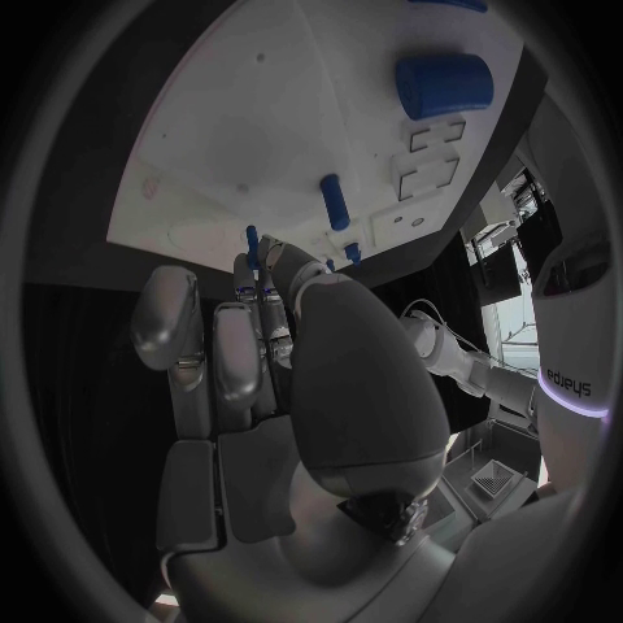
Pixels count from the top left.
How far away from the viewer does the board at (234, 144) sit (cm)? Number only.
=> 8.3
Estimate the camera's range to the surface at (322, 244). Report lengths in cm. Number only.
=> 26.3
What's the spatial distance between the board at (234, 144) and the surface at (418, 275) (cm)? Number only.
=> 152.3
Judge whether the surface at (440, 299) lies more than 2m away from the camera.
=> No
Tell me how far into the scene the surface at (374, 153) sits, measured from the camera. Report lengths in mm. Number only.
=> 126
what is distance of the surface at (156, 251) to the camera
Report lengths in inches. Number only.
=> 6.1
